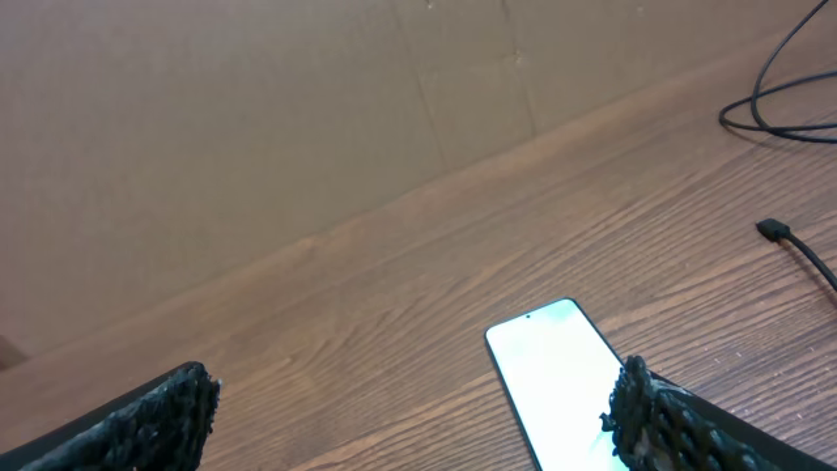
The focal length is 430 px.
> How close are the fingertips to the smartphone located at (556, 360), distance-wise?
22.7 cm
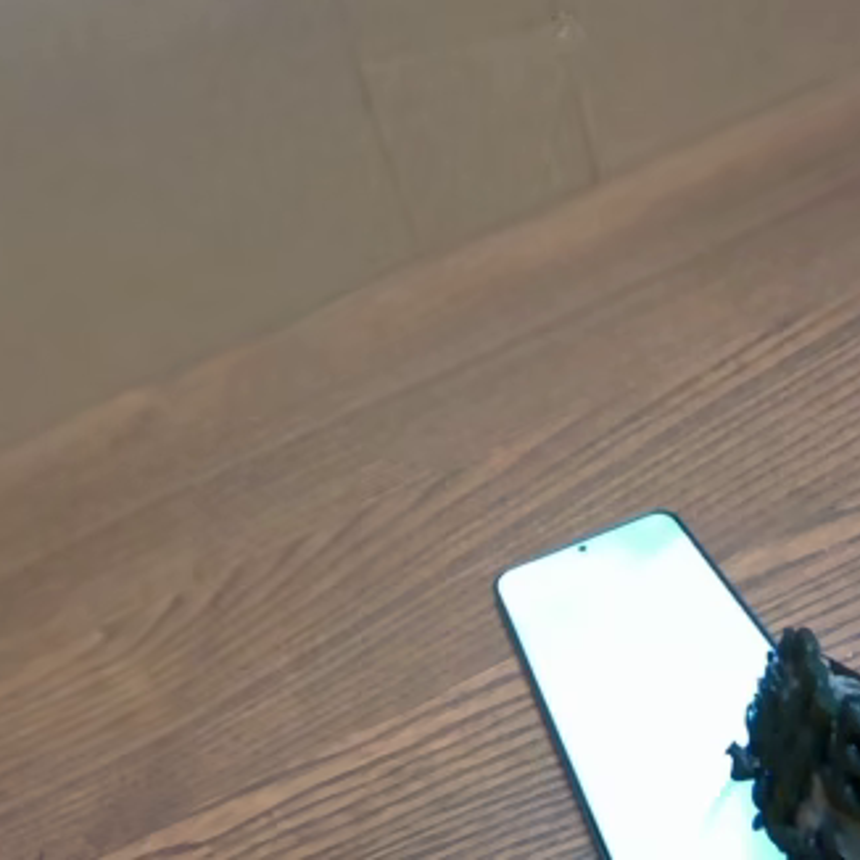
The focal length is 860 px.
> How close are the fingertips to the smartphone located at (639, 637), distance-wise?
22.7 cm
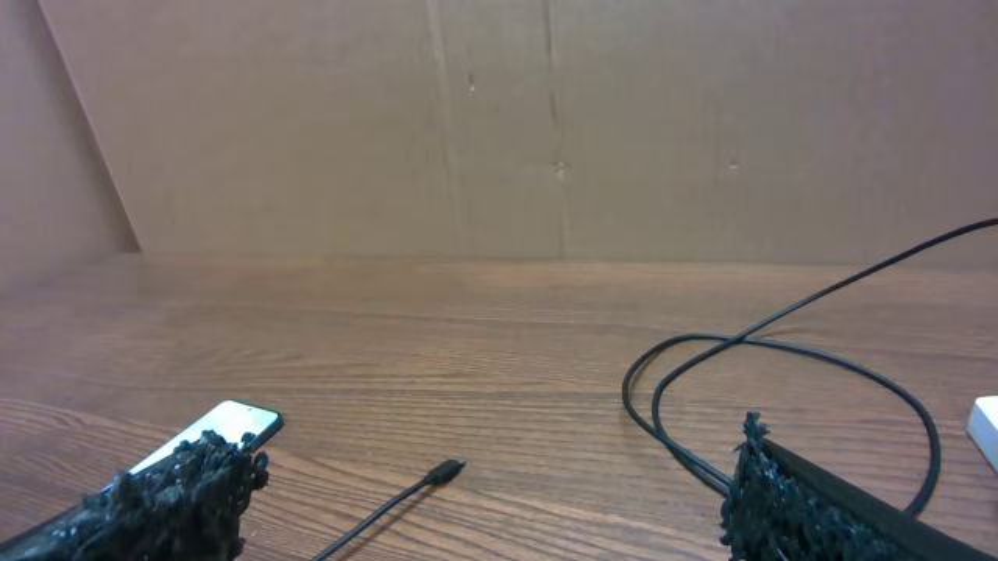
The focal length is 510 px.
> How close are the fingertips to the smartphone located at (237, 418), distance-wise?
41.0 cm
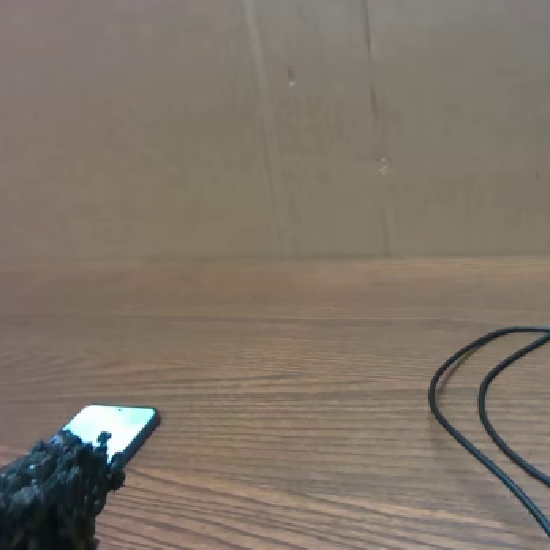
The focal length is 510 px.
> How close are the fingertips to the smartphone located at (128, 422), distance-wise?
37.1 cm
